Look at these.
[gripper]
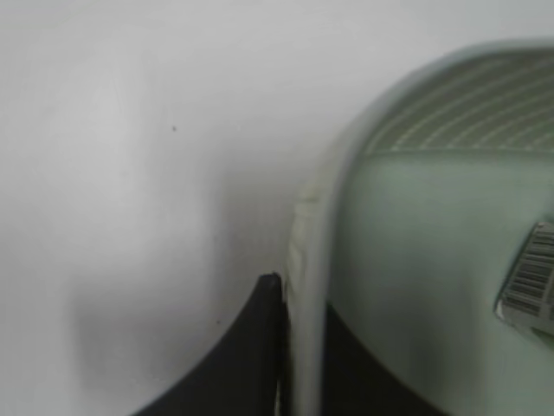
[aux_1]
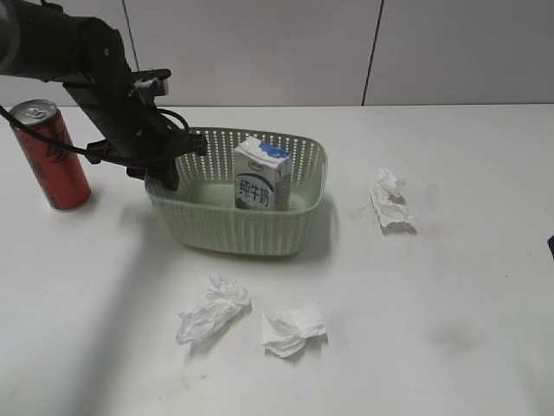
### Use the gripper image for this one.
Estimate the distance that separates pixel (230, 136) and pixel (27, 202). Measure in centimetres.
7.3 centimeters

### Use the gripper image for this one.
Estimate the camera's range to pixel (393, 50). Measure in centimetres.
15.7 centimeters

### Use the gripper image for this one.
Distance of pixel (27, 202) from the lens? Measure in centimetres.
14.8 centimeters

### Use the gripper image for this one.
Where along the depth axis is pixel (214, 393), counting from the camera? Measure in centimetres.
6.7 centimeters

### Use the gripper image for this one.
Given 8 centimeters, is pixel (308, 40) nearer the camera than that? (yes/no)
no

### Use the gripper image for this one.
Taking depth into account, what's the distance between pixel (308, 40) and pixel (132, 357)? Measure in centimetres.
13.1 centimeters

